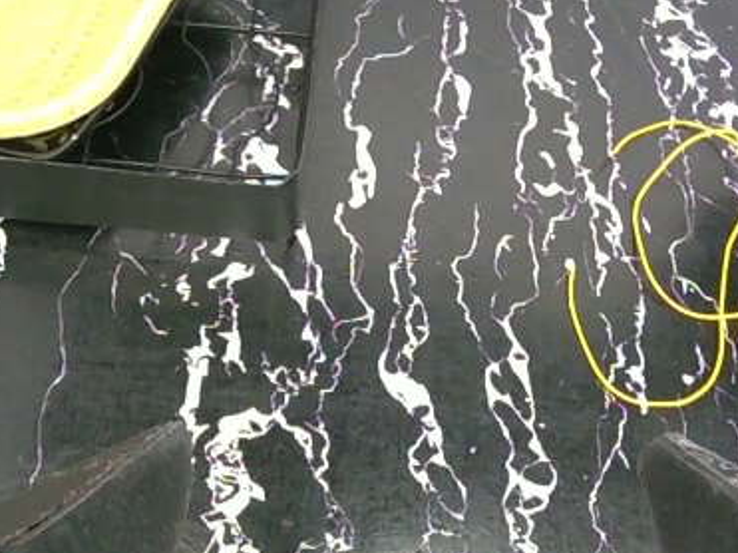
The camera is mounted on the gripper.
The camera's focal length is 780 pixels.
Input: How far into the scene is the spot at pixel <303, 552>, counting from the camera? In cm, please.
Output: approx. 33.9cm
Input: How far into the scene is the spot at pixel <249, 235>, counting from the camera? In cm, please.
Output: approx. 39.2cm
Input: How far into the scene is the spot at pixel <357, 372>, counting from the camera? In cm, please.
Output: approx. 38.0cm
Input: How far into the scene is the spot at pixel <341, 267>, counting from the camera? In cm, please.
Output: approx. 40.4cm
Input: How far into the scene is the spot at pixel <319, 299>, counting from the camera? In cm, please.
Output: approx. 39.4cm
